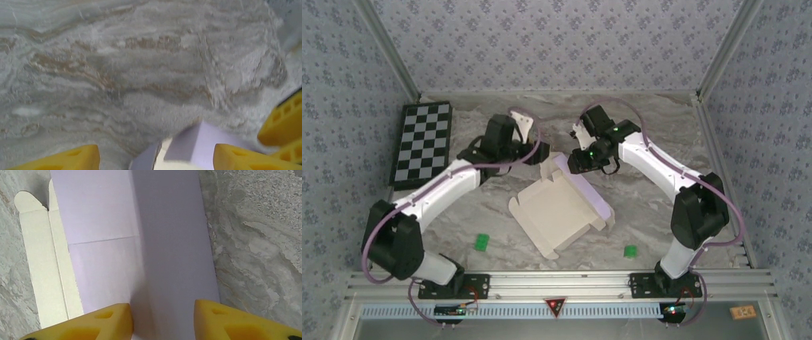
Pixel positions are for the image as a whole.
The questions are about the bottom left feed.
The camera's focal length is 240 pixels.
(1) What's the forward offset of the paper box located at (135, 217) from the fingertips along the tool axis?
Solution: 1.1 centimetres
